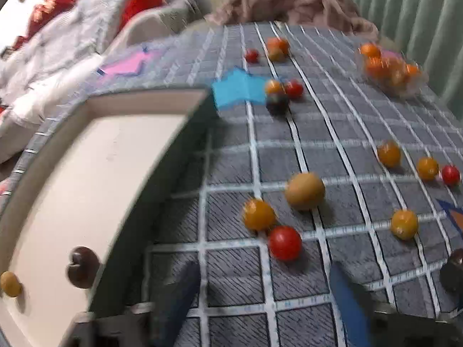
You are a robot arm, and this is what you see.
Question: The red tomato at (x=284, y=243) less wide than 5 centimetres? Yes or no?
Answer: Yes.

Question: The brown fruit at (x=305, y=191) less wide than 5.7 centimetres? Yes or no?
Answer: Yes.

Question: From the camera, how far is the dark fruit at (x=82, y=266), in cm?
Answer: 10.1

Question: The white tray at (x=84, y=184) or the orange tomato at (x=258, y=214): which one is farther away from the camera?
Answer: white tray

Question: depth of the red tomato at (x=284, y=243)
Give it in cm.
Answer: 12.4

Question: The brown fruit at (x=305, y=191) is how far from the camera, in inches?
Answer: 5.4

